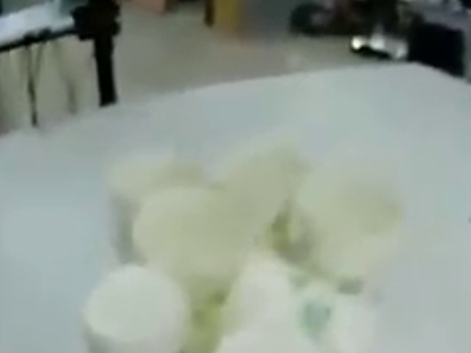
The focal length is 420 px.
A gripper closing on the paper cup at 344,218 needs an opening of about 70mm.
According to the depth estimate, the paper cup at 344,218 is 253mm from the camera.
